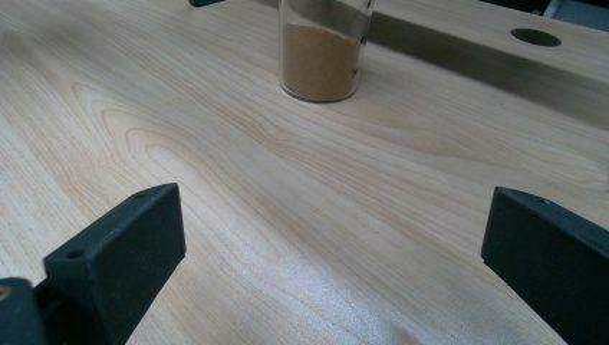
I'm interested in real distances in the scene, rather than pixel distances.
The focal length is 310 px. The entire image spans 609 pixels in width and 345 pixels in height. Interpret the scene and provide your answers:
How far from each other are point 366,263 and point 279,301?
3.3cm

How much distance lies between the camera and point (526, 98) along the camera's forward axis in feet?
0.64

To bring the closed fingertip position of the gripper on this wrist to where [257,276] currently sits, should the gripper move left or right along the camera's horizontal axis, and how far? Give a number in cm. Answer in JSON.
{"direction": "left", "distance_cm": 2.4}

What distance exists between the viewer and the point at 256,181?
134mm

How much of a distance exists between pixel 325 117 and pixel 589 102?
16.9 centimetres

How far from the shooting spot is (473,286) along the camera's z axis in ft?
0.34

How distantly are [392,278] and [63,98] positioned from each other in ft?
0.64

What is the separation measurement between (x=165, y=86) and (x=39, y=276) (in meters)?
0.12

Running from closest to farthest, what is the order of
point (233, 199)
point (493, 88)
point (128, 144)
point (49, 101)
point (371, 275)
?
point (371, 275)
point (233, 199)
point (128, 144)
point (49, 101)
point (493, 88)

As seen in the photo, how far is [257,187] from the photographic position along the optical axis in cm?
13.2

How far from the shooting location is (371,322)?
9.5 cm

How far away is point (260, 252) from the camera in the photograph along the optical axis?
111mm

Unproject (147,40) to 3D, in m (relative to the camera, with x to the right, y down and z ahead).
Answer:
(-0.116, -0.097, 0.229)

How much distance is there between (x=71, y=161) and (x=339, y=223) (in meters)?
0.12

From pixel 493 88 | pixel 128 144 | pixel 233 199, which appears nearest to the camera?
pixel 233 199

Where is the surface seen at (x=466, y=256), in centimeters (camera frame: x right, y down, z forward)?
(5.8, 3.0, 11.2)

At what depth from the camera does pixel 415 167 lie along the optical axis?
14.5cm

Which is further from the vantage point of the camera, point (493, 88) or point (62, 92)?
point (493, 88)

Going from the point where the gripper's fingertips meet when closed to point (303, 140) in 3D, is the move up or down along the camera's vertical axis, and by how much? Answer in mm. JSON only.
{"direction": "up", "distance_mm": 23}

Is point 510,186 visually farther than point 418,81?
No

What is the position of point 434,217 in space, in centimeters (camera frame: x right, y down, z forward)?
(5.2, 1.8, 12.4)

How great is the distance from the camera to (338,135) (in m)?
0.16

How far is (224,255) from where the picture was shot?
109 millimetres

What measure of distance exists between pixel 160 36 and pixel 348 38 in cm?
15.5

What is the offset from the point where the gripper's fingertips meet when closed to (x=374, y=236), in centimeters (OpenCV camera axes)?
(1.7, 1.7, 0.5)

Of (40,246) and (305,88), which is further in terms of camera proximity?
(305,88)

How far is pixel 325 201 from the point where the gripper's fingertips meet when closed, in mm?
17
